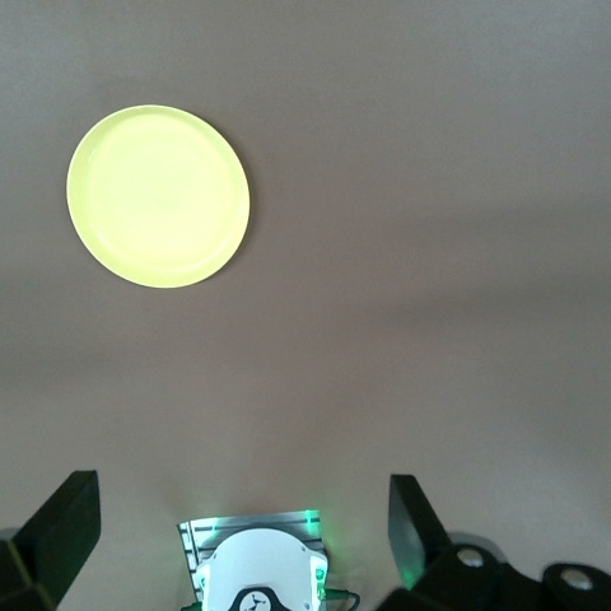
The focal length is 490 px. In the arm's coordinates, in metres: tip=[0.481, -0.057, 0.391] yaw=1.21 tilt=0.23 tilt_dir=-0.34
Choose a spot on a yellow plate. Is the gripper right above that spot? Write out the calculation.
Yellow plate: at (158, 196)
Where the gripper would land: (265, 239)
Error right in the image ≈ -0.110 m
Error up in the image ≈ 0.048 m
Image right, in the arm's axes = (cos(yaw), sin(yaw)) = (cos(1.21), sin(1.21)) = (0.353, 0.936)
Image up, in the arm's axes = (-sin(yaw), cos(yaw)) = (-0.936, 0.353)
Move = error right × image right + error up × image up = -0.110 × (0.353, 0.936) + 0.048 × (-0.936, 0.353) = (-0.084, -0.086) m
Target = tip + move = (0.481, -0.057) + (-0.084, -0.086) = (0.397, -0.143) m
Length of the move = √((-0.084)² + (-0.086)²) = 0.120 m
Lined up (within 0.02 m)? 0.120 ≥ 0.02, so no
